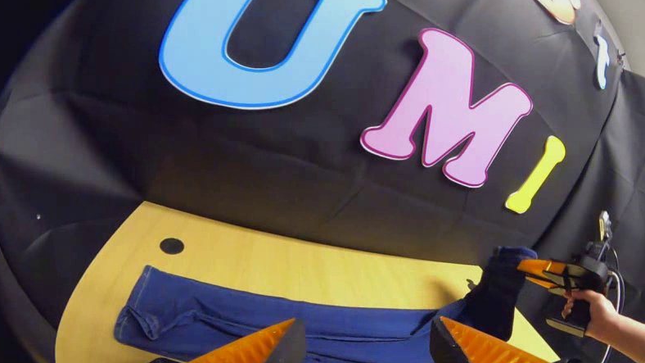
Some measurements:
(1) What's the depth to pixel <495, 51>, in inches? Tell me briefly.
Solution: About 16 in from the camera.
(2) depth of pixel <200, 78>
Report lengths in inches. Tell me briefly.
Solution: Pixel <200, 78> sits about 14 in away.
(3) Need to know if pixel <231, 229> is further from the camera than pixel <372, 17>. True or false?
Solution: true
(4) Could you estimate how far pixel <356, 156> is from the camera, in inches? Tell me briefly.
Solution: That's 19 in.
(5) How long would a straight line from pixel <495, 51> to pixel <372, 17> be, in inches? Tell me briefly.
Solution: Somewhere around 11 in.
